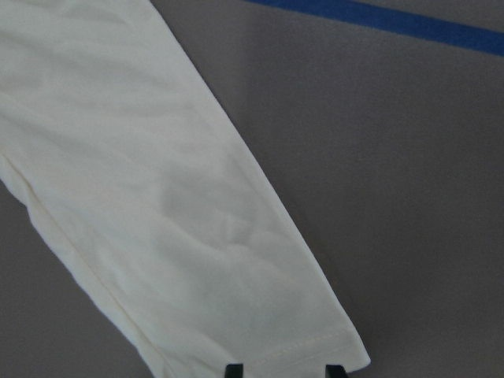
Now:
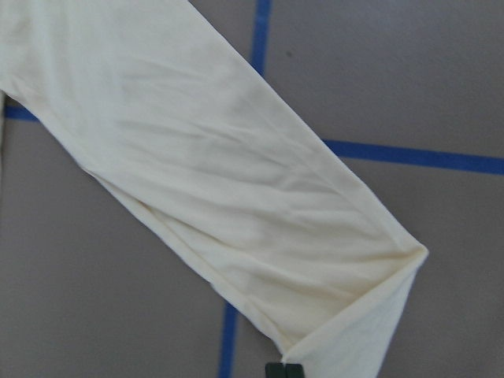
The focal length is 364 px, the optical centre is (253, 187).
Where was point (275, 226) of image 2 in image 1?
[48, 65]
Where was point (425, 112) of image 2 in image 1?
out of view
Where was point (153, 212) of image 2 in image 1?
out of view
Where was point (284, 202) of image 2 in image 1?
[62, 34]
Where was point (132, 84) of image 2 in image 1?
out of view
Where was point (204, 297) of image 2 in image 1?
out of view
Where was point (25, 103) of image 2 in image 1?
out of view
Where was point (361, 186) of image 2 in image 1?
[156, 19]
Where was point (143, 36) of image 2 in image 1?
out of view
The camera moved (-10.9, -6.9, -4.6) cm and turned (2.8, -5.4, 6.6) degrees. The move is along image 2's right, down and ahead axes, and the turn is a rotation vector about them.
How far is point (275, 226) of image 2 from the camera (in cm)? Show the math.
In image 1: (48, 65)
Lens distortion: small
Corrected for the turn = (48, 65) rotated by (-2.8, 5.4, -6.6) degrees = (83, 111)
Disparity in x = 83 - 275 = -192 px
Pixels from centre = 83 - 253 = -170 px
Depth = (focal length × move right - pixels from centre × move ahead) / disparity = (364 × (-10.9) - (-170) × (-4.6)) / (-192) = (-3967.6 - 782) / (-192) = -4749.6 / (-192) = 24.7 cm
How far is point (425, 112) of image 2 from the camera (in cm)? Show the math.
In image 1: out of view, so can't triangulate
Depth ≈ 22.6 cm
